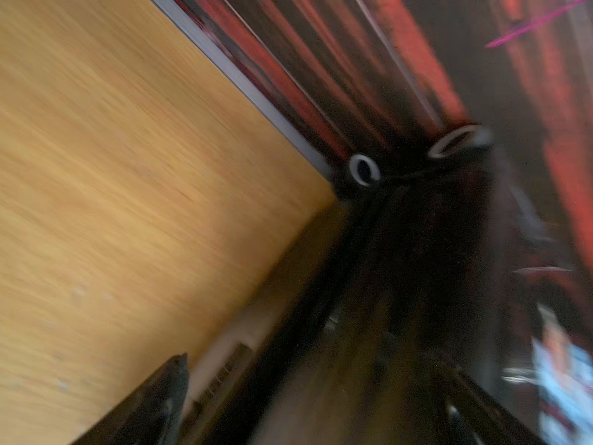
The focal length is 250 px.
The distance between the lens and the surface at (327, 171) is 39 centimetres.
The distance between the lens and the surface at (218, 336) is 26 centimetres.
The distance between the lens and the surface at (224, 316) is 26 centimetres.
The distance between the lens and the surface at (191, 41) is 30 centimetres.
The distance between the lens and the surface at (325, 131) is 35 centimetres.
The distance between the lens and the surface at (261, 227) is 31 centimetres.
